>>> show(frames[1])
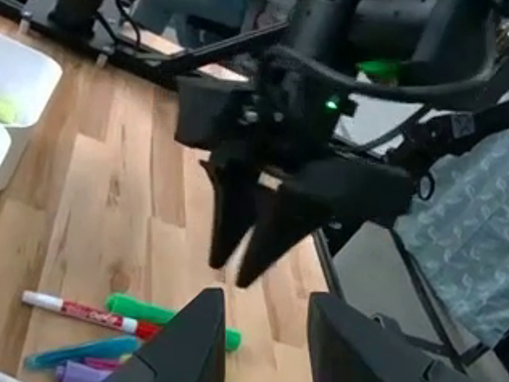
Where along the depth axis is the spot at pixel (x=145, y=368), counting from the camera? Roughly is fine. Approximately 7 centimeters.
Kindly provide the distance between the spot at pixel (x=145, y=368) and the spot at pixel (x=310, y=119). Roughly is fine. Approximately 28 centimeters.
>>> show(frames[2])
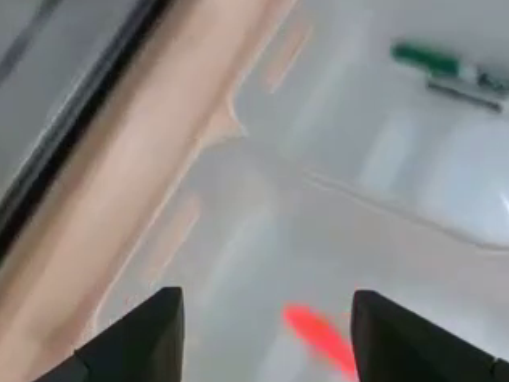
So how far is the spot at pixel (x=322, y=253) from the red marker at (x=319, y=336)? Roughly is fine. Approximately 5 centimeters.
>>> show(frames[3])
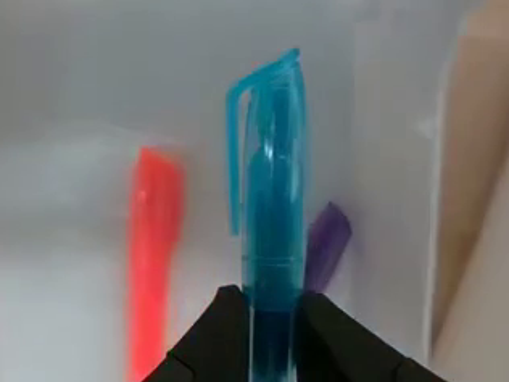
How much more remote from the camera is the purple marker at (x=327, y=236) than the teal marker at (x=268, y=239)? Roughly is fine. Approximately 8 centimeters.
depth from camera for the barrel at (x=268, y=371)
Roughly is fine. Approximately 10 centimeters.
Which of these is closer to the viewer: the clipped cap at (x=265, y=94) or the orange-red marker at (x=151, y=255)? The clipped cap.
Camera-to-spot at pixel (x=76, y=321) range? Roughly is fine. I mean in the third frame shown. Approximately 18 centimeters.
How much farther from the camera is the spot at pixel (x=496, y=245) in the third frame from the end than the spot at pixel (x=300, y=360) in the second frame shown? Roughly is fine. 210 centimeters.
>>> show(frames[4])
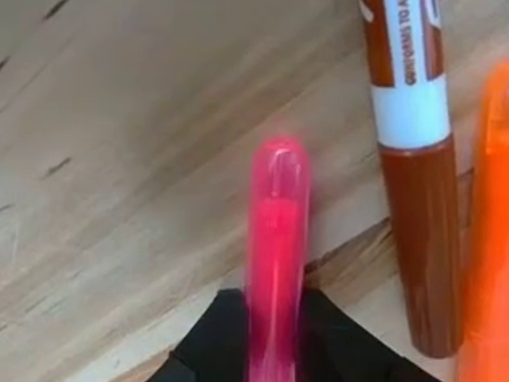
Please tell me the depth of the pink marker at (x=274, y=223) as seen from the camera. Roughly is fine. Approximately 8 centimeters.
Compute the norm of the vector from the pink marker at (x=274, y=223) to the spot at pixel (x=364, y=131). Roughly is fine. Approximately 2 centimeters.
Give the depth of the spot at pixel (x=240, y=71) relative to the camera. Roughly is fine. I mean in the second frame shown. Approximately 41 centimeters.
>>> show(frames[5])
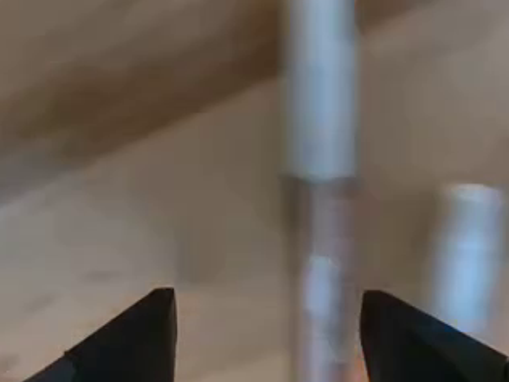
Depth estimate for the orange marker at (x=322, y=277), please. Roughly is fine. Approximately 11 centimeters.
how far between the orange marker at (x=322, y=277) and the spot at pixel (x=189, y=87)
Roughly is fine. Approximately 5 centimeters.
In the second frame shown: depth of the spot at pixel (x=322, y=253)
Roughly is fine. Approximately 32 centimeters.
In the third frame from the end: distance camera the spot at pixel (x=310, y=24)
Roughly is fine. Approximately 17 centimeters.
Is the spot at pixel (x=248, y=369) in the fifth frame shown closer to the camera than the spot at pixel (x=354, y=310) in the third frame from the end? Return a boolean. True
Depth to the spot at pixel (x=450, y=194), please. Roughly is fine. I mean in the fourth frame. Approximately 8 centimeters.
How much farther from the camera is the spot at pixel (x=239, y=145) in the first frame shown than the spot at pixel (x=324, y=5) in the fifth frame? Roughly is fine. 26 centimeters.
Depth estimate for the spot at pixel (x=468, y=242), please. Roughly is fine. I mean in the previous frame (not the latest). Approximately 8 centimeters.
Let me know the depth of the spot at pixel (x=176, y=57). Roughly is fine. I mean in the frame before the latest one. Approximately 7 centimeters.
